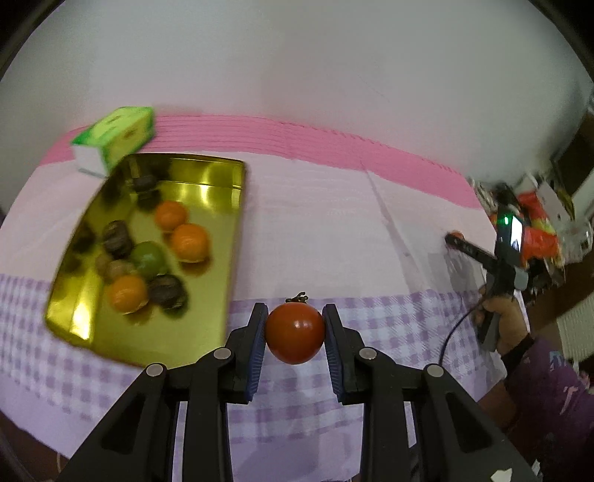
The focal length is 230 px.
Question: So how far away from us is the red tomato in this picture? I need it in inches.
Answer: 3.8 in.

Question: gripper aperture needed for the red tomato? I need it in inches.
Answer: 1.2 in.

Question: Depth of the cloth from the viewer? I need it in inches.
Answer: 11.4 in.

